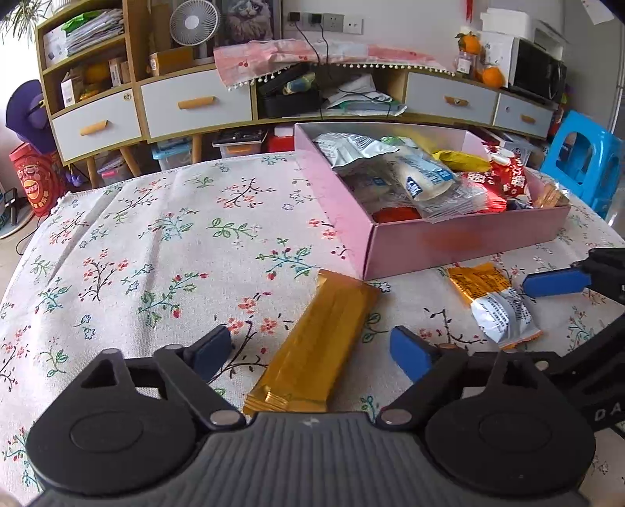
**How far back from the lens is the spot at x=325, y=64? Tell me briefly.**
The spot at x=325, y=64 sits about 30.4 inches away.

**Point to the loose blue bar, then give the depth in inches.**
This photo doesn't show any loose blue bar.

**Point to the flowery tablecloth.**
x=156, y=233

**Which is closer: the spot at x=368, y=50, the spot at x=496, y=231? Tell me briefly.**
Should be the spot at x=496, y=231.

